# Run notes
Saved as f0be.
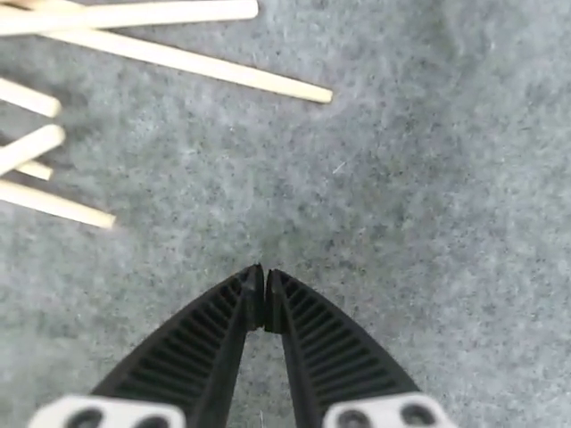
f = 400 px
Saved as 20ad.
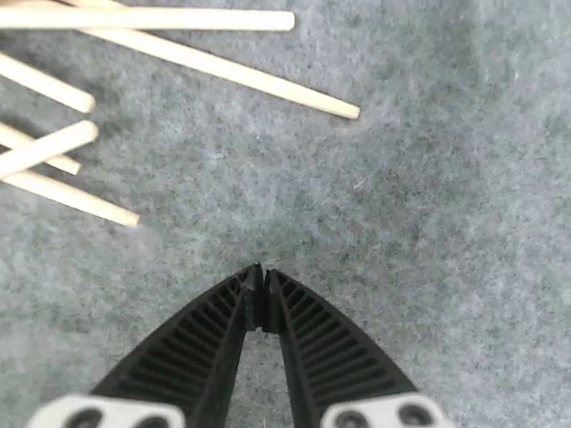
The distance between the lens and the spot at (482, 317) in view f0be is 6 inches.
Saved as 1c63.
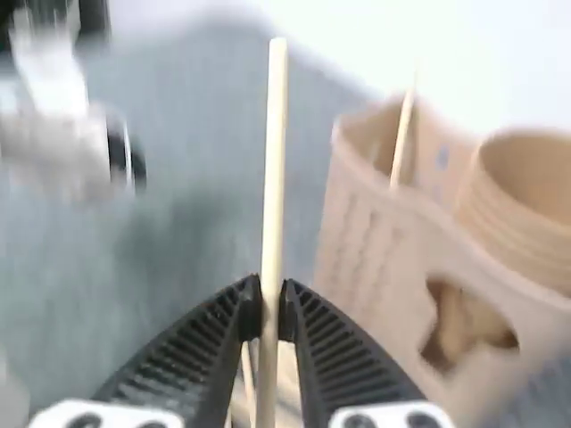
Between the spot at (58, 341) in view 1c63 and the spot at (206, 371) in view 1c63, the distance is 11 inches.
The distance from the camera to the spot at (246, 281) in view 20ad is 5 inches.
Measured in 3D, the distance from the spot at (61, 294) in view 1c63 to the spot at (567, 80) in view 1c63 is 20 inches.
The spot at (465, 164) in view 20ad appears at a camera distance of 6 inches.
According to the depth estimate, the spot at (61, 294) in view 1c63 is 13 inches from the camera.
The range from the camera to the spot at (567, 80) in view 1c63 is 16 inches.
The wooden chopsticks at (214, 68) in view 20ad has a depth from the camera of 5 inches.
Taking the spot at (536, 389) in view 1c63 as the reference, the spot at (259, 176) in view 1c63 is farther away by 6 inches.
